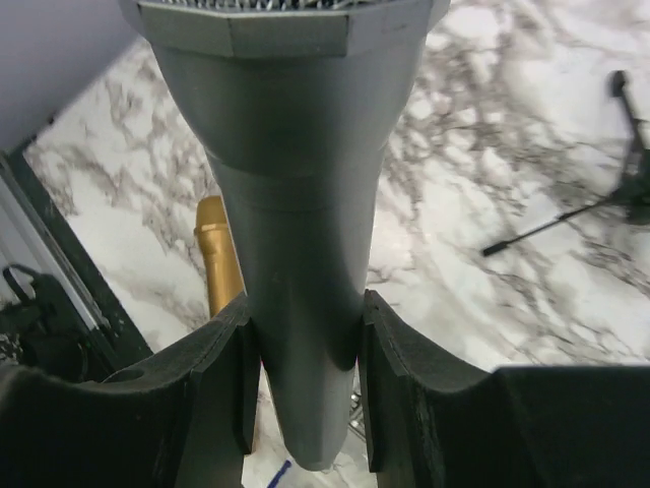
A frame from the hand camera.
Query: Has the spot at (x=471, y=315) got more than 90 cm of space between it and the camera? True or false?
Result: false
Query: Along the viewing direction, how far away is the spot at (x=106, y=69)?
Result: It's 48.6 cm away.
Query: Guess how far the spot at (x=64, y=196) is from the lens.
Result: Maybe 44.9 cm.
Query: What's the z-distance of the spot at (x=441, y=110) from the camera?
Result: Maybe 37.8 cm.
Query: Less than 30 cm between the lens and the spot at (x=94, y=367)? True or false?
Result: false
